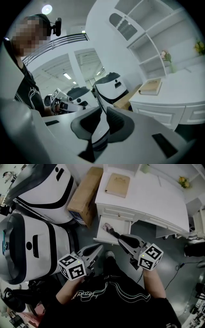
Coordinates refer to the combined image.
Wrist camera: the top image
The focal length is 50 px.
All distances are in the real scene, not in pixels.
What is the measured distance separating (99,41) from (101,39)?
6.62 inches

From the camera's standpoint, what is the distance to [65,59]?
1748 millimetres

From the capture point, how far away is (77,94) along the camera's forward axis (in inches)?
23.32

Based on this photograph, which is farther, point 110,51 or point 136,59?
point 110,51

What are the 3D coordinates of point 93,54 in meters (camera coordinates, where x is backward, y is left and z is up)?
(-2.456, 0.540, 1.523)

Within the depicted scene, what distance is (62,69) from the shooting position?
2.205 meters

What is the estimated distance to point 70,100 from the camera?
8.60 inches

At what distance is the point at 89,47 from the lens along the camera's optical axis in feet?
5.230

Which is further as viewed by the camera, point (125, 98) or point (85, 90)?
point (85, 90)

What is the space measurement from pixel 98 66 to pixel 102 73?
1030 millimetres

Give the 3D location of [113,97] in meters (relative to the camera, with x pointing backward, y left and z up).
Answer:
(-0.790, -0.178, -0.266)

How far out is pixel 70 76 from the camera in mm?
3427

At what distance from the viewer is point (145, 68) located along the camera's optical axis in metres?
0.616

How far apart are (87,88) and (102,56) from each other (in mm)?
1276

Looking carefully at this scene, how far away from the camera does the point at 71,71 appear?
2891 millimetres

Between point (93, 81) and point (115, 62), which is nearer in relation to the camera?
point (115, 62)

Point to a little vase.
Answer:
(173, 68)

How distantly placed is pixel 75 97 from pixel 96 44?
189.3cm
